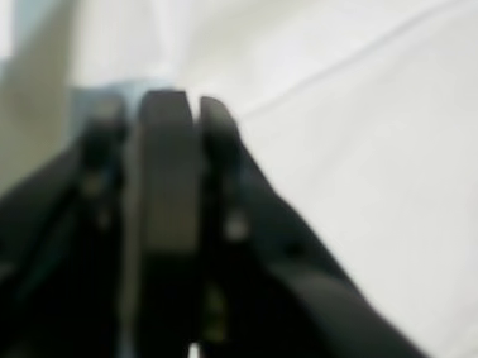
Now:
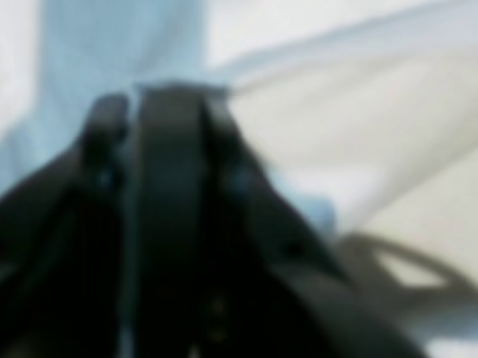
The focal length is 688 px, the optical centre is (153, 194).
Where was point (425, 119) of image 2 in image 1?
hidden
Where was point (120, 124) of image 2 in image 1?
on the gripper
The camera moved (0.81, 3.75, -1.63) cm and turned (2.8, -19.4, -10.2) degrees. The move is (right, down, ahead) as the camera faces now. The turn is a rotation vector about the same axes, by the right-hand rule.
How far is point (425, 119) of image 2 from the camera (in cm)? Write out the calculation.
In image 1: hidden, so can't triangulate
Depth ≈ 17.0 cm
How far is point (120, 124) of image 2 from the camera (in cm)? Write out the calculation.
In image 1: it moves with the camera, so can't triangulate
Depth ≈ 11.4 cm
